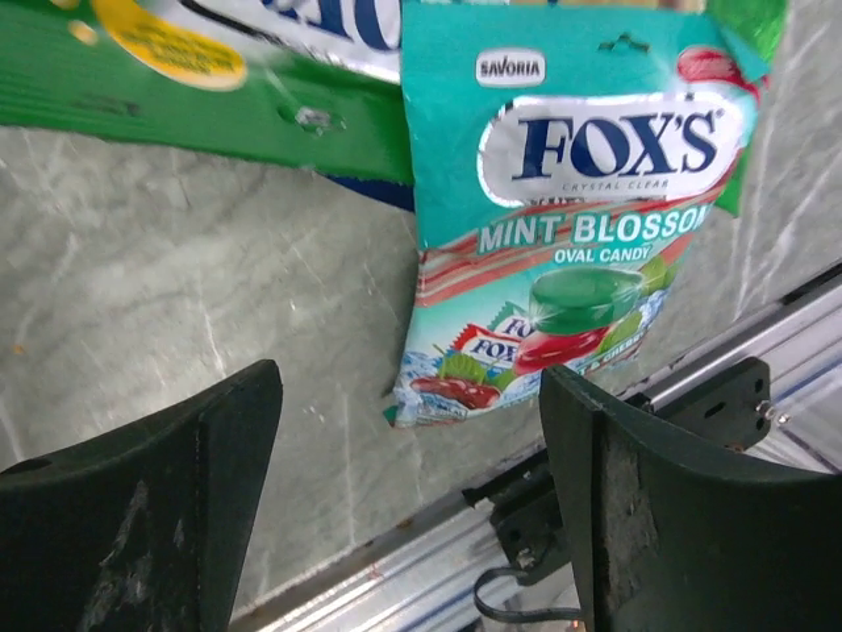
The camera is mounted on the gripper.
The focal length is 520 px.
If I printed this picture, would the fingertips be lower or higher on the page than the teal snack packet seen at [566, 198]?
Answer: lower
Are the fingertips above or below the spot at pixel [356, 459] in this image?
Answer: above
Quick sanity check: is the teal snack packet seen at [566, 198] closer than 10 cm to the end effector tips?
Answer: yes
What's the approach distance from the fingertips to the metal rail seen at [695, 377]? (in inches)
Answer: 3.5
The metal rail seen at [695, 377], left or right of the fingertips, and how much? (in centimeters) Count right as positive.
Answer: 16.6
